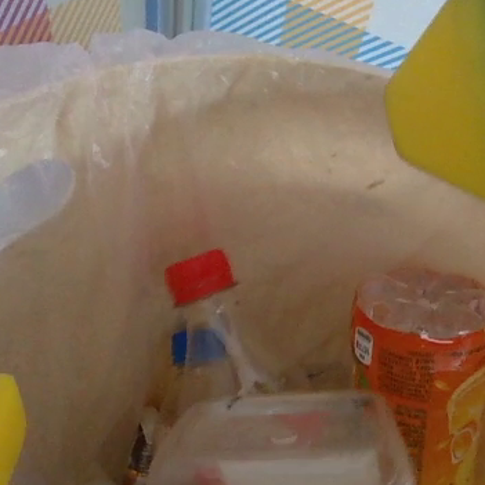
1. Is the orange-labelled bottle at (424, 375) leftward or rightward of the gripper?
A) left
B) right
B)
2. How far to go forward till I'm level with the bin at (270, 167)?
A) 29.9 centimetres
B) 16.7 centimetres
B)
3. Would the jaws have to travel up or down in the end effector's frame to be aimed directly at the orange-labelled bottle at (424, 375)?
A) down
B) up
A)
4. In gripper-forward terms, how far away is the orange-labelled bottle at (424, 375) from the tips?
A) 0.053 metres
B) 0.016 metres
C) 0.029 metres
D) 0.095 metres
D)
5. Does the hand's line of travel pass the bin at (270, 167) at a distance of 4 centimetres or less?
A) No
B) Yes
B)
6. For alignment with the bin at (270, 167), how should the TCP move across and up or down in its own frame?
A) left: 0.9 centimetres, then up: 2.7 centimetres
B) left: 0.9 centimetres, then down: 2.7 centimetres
B)
